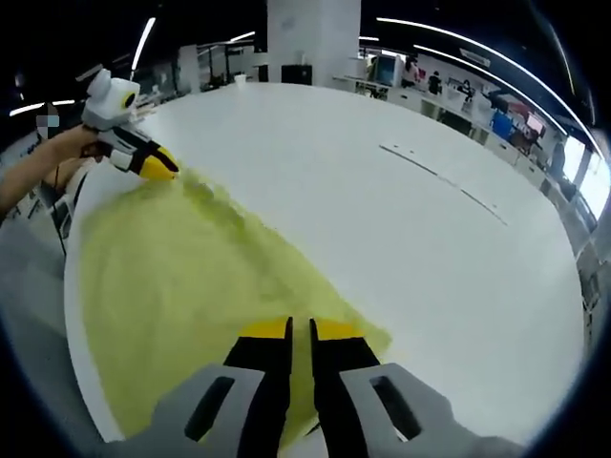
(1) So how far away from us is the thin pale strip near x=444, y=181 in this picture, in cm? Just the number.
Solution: 27.3
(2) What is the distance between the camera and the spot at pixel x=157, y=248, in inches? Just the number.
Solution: 6.6
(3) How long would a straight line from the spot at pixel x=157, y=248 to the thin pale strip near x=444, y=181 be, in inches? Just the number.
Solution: 16.4
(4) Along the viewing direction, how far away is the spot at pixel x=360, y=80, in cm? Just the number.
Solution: 179.9
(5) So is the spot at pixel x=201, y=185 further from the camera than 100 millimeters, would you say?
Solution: yes
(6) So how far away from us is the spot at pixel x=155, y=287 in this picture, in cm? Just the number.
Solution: 14.0
